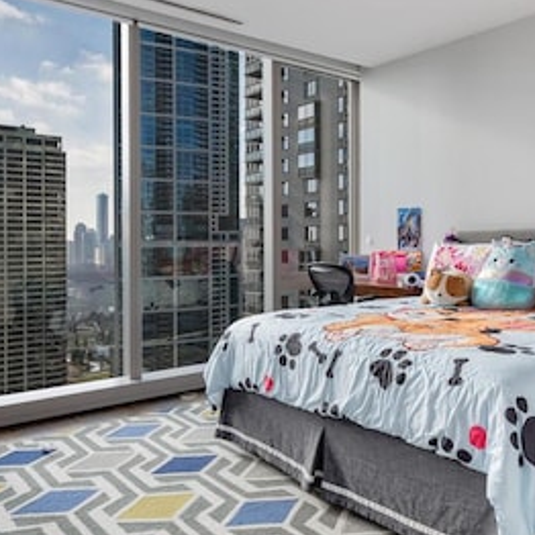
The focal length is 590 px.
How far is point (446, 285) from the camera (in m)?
3.545
